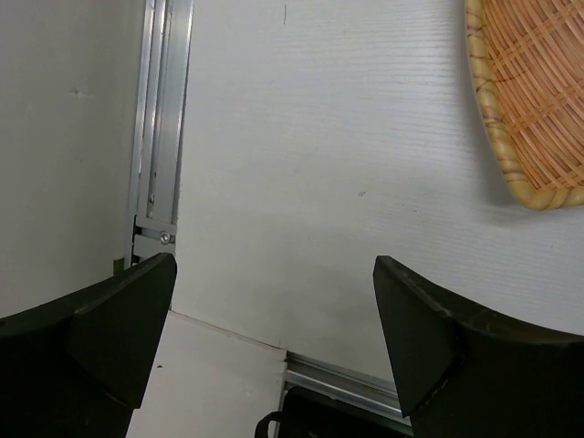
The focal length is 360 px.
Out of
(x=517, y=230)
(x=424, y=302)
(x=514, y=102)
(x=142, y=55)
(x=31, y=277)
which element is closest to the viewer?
(x=424, y=302)

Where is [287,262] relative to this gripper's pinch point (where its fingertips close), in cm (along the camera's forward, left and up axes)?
(12.6, -0.8, -1.4)

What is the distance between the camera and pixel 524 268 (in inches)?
8.61

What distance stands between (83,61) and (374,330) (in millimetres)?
322

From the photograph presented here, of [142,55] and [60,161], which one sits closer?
[60,161]

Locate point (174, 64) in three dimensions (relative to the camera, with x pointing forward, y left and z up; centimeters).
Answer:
(31.3, 9.7, 13.9)

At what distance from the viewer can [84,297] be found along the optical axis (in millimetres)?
96

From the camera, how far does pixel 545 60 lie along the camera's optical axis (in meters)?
0.186

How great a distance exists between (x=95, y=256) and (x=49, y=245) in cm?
5.2

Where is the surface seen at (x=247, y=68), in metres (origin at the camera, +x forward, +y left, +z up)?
(0.271, 0.028, 0.117)

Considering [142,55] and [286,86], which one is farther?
[142,55]

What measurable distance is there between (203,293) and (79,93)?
202mm

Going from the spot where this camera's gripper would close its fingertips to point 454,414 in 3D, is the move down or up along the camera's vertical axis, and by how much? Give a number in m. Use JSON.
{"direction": "down", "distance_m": 0.026}

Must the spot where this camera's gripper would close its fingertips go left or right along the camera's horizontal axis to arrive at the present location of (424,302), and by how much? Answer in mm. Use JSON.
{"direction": "right", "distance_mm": 42}

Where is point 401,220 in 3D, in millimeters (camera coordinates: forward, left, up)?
(242, -79, 1)

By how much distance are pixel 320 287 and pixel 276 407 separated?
0.353 feet

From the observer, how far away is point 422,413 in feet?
0.315

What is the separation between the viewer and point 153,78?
1.079 feet

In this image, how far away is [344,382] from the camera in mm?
272

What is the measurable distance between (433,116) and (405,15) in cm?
6.8

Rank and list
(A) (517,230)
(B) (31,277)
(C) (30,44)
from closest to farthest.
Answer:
1. (A) (517,230)
2. (C) (30,44)
3. (B) (31,277)

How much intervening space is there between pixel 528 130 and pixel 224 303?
0.243 metres

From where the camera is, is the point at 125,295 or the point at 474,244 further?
the point at 474,244

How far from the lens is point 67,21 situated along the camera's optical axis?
0.283 m

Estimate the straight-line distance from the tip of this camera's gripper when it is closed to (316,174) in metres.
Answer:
0.125

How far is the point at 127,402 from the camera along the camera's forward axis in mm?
108

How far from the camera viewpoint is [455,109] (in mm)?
223
